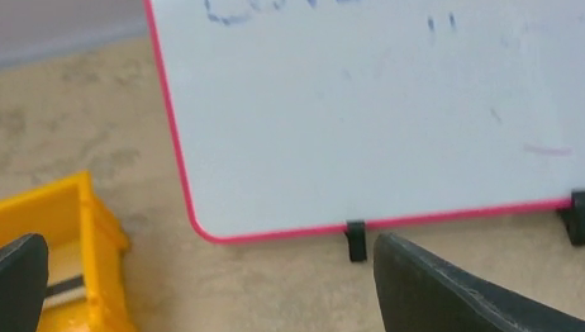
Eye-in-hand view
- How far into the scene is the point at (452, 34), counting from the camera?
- About 38.9 cm.
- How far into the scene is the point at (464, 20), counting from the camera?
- About 38.7 cm.
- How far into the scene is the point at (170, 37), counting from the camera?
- About 41.5 cm.
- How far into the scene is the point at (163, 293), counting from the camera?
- About 44.7 cm.
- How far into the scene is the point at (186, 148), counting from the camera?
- About 42.9 cm.
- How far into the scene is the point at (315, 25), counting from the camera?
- About 40.0 cm.
